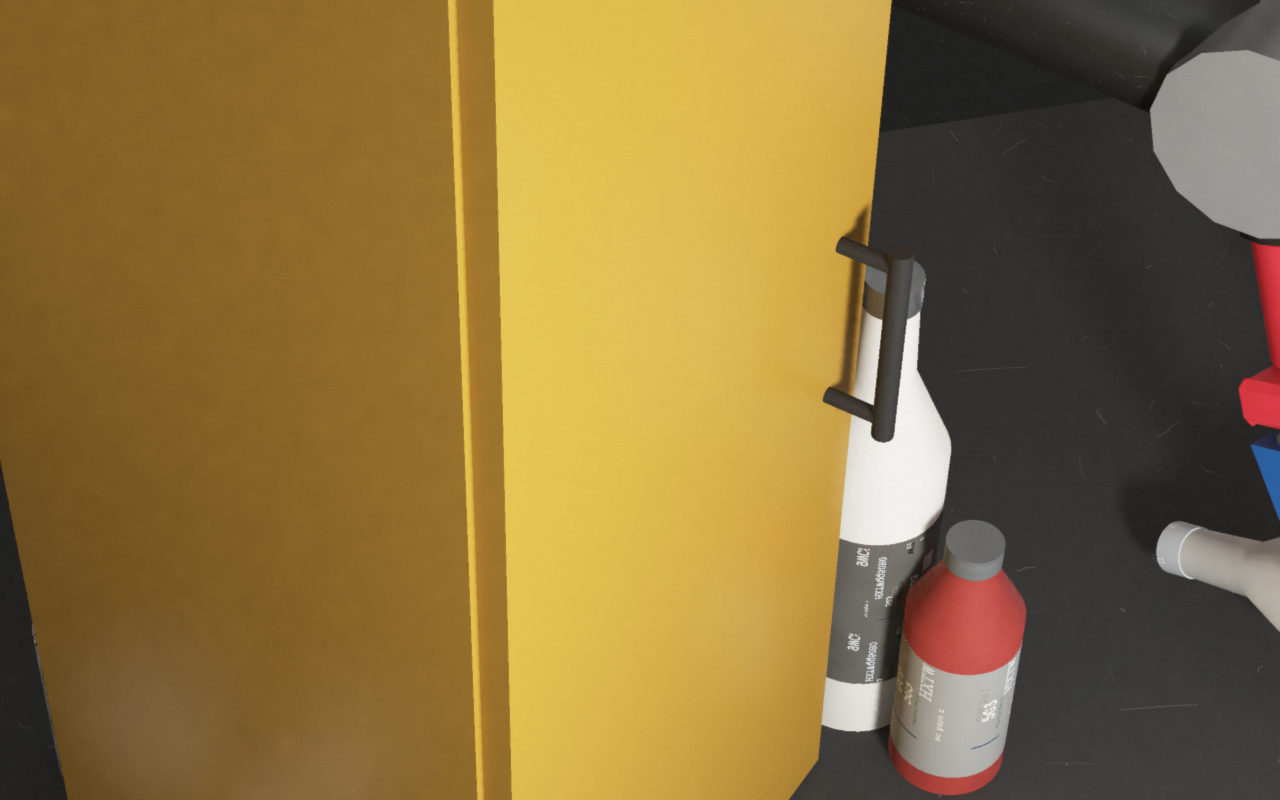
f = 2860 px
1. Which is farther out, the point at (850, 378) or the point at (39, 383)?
the point at (850, 378)
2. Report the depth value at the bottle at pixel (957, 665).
1.46 m
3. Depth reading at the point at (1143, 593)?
1.64 m
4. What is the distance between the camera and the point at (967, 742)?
1.50 m
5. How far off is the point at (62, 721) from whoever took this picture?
1.34 m
